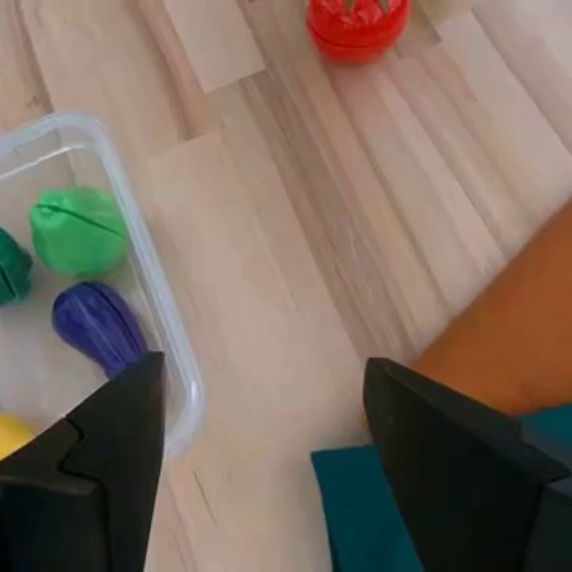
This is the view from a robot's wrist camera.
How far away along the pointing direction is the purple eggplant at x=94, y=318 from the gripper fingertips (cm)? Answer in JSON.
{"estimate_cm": 13.6}
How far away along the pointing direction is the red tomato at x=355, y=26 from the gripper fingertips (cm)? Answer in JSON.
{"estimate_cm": 20.2}
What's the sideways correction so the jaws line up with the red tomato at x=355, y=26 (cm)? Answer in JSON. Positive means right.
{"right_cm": 6.3}
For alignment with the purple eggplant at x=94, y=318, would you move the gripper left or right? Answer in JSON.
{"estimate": "left"}
